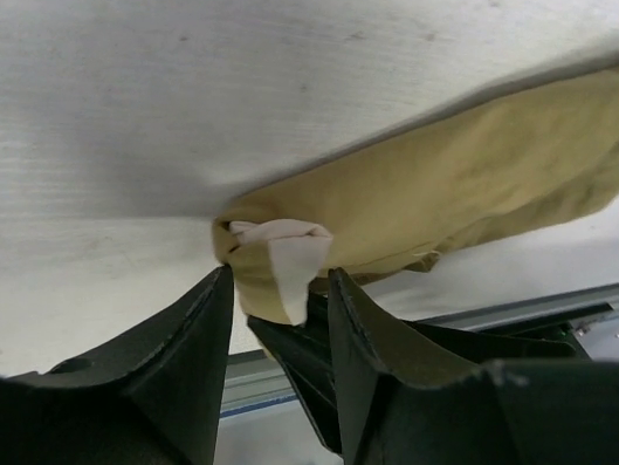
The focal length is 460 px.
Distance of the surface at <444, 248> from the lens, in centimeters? That's 21.9 centimetres.
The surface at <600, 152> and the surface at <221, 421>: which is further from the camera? It would be the surface at <221, 421>.
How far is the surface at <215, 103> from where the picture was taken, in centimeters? Close to 12.4 centimetres.
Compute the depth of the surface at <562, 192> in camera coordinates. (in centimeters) Roughly 20.6 centimetres from the viewpoint.
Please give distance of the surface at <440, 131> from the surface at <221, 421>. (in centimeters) ~28.7 centimetres
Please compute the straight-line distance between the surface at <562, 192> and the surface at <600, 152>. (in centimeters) Roughly 3.4 centimetres.
